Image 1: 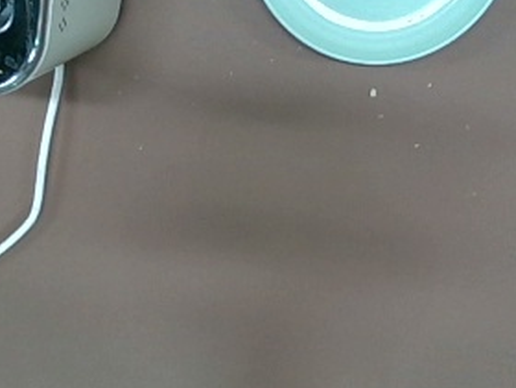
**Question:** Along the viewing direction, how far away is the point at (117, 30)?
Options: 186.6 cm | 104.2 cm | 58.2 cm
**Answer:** 58.2 cm

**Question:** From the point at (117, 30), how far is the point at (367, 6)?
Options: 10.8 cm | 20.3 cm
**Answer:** 20.3 cm

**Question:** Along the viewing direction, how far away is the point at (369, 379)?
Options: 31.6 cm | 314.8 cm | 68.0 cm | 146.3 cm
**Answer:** 68.0 cm

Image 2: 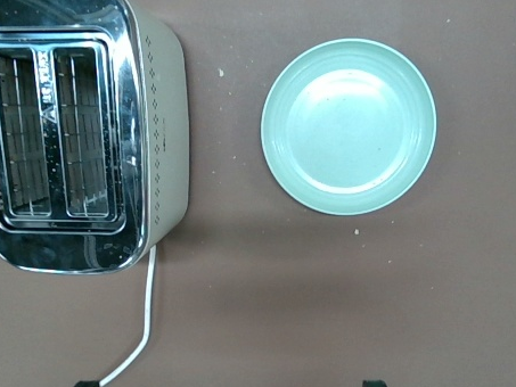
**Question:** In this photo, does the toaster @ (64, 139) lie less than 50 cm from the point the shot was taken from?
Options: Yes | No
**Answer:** Yes

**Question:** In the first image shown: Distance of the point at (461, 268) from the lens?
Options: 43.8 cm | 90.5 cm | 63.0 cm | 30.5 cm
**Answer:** 63.0 cm

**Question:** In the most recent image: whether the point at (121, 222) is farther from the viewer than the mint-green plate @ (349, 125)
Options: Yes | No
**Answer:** No

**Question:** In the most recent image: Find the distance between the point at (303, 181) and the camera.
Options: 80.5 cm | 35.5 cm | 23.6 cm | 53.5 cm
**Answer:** 53.5 cm

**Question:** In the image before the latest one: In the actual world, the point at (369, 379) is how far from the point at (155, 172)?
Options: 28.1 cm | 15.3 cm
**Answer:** 28.1 cm

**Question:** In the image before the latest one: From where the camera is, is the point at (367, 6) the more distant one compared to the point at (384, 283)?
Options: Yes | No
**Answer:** No

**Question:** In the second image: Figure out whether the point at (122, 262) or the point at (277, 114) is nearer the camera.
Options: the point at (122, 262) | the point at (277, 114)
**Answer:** the point at (122, 262)

